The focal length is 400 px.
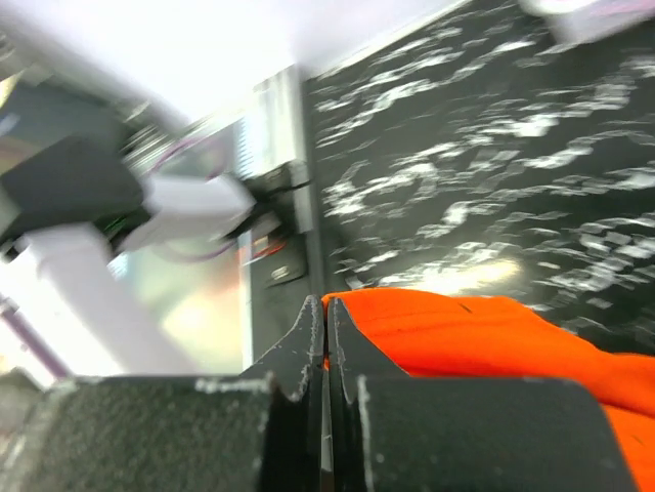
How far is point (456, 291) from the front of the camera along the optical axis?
0.476 metres

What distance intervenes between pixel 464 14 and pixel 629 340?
0.481m

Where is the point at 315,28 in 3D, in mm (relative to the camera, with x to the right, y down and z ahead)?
(-27, -375, 673)

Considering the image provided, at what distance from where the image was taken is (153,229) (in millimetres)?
349

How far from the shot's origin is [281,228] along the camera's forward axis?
2.050 ft

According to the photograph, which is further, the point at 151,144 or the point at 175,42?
the point at 151,144

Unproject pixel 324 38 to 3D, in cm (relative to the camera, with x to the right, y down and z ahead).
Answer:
(-1.2, -36.9, 69.4)

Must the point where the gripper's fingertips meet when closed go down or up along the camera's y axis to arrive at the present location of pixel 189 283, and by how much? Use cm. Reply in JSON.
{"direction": "down", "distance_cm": 4.0}

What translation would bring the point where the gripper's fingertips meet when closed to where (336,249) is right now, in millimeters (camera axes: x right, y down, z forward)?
(8, -21, 433)

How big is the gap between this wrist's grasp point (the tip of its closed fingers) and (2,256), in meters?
0.199

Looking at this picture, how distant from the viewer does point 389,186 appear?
0.564 m

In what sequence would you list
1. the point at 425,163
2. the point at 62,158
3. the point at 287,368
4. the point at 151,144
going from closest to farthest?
the point at 287,368
the point at 62,158
the point at 425,163
the point at 151,144

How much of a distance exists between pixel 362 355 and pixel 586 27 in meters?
0.514

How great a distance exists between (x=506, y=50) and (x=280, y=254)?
0.424m

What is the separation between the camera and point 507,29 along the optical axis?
21.03 inches

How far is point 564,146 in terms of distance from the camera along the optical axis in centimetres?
45.7

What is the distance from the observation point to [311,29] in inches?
26.54

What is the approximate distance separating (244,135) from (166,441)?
77.3cm

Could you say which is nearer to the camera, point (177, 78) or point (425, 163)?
point (425, 163)

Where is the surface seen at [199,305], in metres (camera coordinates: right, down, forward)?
(-0.229, 0.096, 0.692)

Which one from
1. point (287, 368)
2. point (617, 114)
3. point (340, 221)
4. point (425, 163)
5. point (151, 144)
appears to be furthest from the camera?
point (151, 144)

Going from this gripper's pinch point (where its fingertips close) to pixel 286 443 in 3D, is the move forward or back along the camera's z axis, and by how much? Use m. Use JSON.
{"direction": "back", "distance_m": 0.100}

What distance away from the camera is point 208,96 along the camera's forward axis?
0.789m

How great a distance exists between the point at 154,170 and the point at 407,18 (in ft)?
1.974

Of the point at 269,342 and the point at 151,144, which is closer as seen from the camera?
the point at 269,342

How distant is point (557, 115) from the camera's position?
18.51 inches

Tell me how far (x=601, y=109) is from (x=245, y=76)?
1.916 ft
